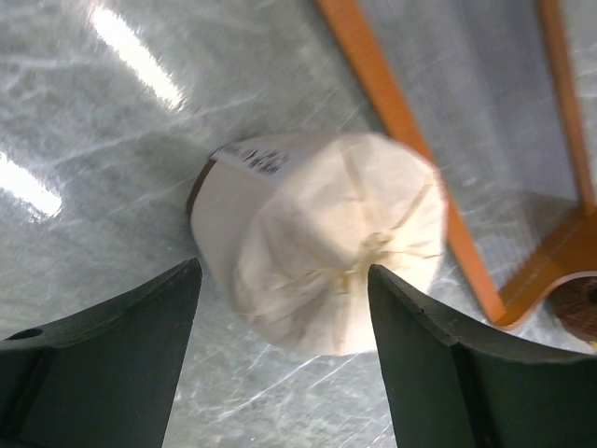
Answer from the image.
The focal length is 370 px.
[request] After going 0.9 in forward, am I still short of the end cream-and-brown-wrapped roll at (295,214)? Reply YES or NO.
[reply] NO
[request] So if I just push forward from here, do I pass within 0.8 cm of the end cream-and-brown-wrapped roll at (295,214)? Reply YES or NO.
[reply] NO
